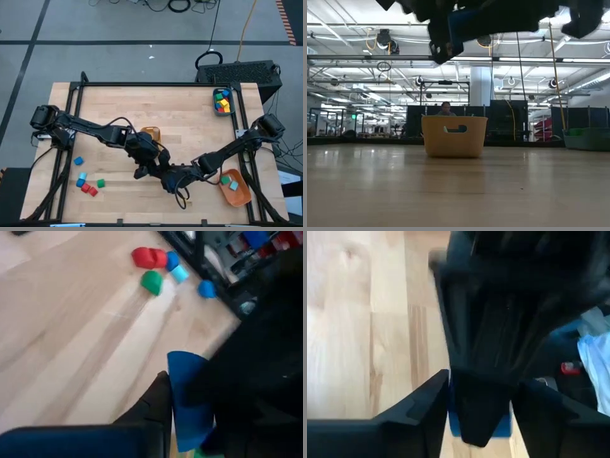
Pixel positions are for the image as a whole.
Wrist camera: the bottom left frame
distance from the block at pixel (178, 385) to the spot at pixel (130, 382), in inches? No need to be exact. roughly 7 in
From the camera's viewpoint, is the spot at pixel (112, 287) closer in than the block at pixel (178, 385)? no
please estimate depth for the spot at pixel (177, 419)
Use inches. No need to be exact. roughly 3 in
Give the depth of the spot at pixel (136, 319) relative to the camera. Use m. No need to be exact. roughly 0.31 m
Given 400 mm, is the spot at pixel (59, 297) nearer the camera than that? yes
